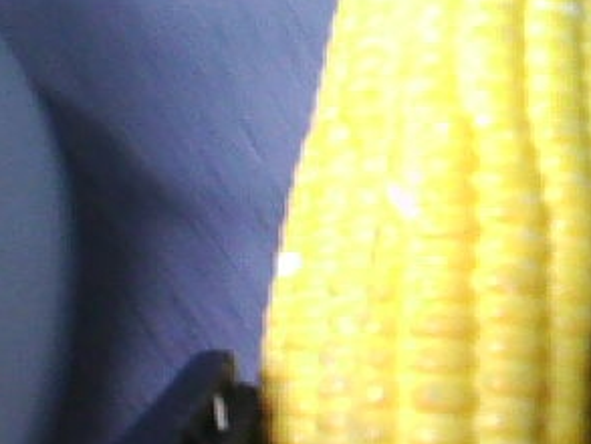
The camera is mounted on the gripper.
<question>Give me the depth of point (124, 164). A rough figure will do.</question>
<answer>12 inches or so.</answer>
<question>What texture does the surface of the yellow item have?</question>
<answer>It is bumpy, with kernels lined up in long rows.</answer>
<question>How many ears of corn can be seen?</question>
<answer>There is one ear of corn.</answer>
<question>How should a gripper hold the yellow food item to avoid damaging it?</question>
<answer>Gently but firmly around its sides</answer>
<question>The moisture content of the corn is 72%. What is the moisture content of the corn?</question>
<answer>72%</answer>
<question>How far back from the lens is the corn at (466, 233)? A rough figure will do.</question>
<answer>The depth is 4 inches.</answer>
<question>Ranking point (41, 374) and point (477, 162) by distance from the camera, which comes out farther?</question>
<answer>I'd go with point (41, 374).</answer>
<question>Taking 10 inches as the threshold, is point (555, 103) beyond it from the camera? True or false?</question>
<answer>false</answer>
